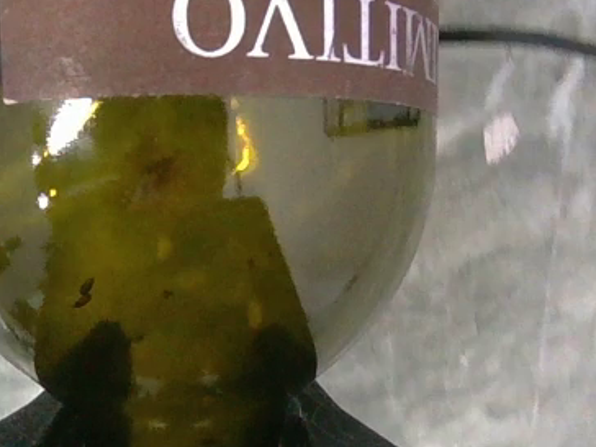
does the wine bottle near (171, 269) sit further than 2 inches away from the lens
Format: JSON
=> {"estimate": true}
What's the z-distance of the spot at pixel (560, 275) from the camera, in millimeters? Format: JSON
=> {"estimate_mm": 178}
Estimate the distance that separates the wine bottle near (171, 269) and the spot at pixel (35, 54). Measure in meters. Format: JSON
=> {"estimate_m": 0.026}
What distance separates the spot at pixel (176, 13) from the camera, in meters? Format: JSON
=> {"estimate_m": 0.071}
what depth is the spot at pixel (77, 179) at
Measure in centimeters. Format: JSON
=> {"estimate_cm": 7.3}
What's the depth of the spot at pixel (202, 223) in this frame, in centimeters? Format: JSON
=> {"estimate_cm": 7.5}
